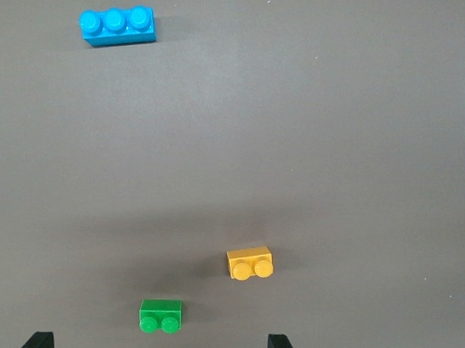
Which way would a fan aimed from the yellow block at [247, 262] at the green brick at [158, 313] push the air, left or right as seen by the camera?
(1) left (2) right
(1) left
If I put my fingers on the right side of the yellow block at [247, 262], from the camera's view, are they between the yellow block at [247, 262] and the blue brick at [114, 26]?
(1) no (2) yes
(1) no
If each half of the frame held a separate inventory, which half's inventory, left or right, would contain the green brick at [158, 313]?
(1) left (2) right
(1) left
